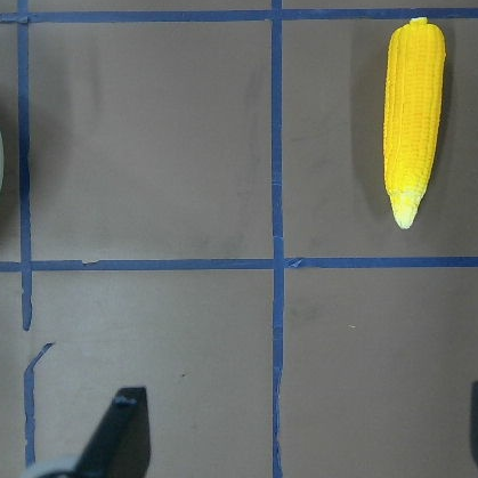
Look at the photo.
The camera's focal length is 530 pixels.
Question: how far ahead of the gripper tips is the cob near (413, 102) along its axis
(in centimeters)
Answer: 31.7

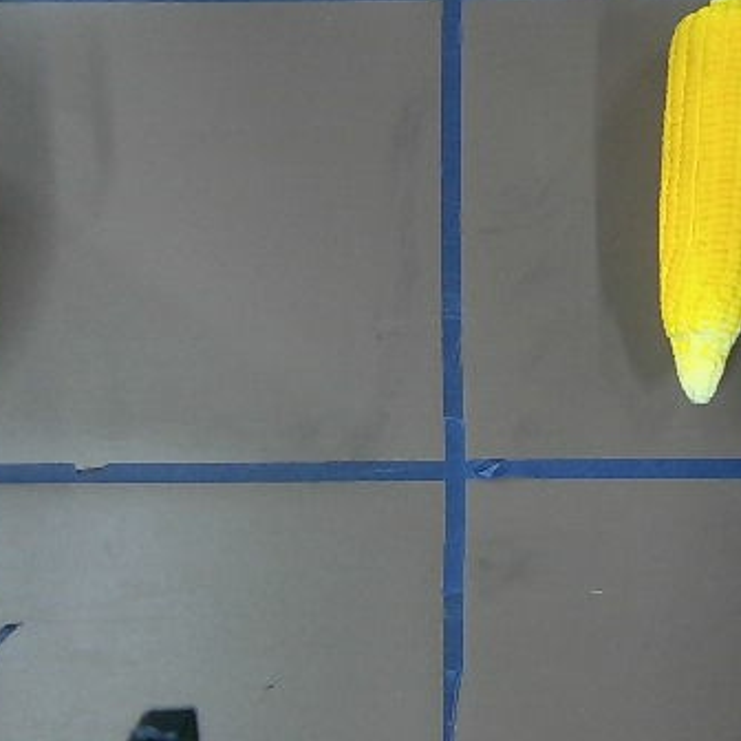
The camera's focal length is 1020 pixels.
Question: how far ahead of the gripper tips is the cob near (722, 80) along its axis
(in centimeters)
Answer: 31.6

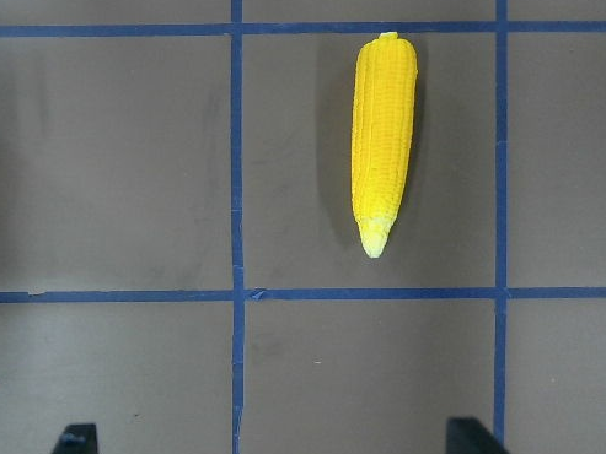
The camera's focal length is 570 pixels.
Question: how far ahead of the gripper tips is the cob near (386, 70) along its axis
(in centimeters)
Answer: 32.1

